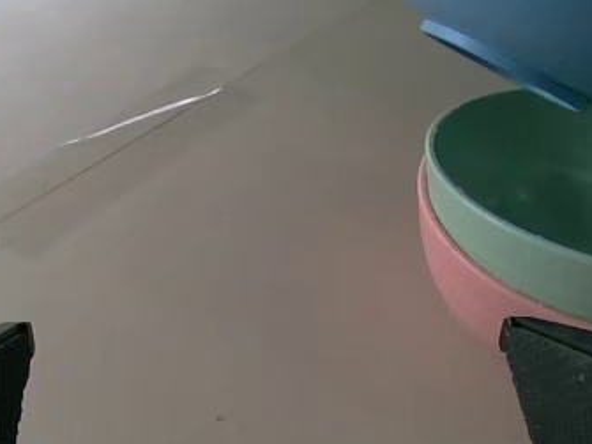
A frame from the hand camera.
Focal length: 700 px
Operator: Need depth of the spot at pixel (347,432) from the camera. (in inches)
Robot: 9.4
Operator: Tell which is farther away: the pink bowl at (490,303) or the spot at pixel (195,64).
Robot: spot at pixel (195,64)
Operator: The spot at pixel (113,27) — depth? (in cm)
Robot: 47.8
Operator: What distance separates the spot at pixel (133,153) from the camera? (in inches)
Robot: 14.4
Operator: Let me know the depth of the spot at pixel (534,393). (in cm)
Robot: 9.7
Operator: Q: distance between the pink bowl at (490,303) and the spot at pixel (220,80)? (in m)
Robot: 0.248
